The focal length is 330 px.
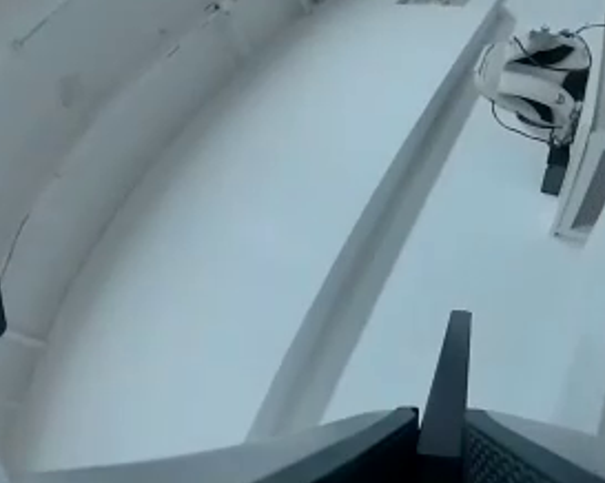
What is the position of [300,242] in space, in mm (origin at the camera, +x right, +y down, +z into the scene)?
(-10, 4, 1367)

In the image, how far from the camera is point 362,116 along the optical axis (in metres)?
1.585

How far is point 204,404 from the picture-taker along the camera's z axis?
48.88 inches

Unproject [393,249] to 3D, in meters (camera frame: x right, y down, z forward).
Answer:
(0.353, 0.030, 1.309)

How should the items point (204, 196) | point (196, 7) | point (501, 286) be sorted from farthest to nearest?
point (196, 7) → point (204, 196) → point (501, 286)

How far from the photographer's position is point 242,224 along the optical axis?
1574 millimetres

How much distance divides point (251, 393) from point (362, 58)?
5.949 feet

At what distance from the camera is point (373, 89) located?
65.48 inches

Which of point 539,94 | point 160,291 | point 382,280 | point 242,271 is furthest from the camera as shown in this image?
point 160,291

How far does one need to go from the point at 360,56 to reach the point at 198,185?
3.829 feet

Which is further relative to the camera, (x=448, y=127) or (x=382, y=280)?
(x=448, y=127)

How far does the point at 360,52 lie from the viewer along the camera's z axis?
75.52 inches

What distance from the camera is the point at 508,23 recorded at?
1673 millimetres

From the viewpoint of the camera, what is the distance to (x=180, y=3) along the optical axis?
2.129 m

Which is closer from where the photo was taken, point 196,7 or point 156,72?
point 156,72

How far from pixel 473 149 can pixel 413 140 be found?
0.282m

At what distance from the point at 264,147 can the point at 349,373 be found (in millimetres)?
1190

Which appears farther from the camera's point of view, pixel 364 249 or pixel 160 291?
pixel 160 291

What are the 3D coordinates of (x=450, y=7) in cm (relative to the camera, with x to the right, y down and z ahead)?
(85.7, -161.8, 186.2)

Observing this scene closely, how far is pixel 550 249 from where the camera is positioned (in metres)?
0.983

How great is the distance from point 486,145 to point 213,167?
4.633 ft

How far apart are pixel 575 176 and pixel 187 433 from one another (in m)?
1.593

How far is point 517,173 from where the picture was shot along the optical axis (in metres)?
1.195
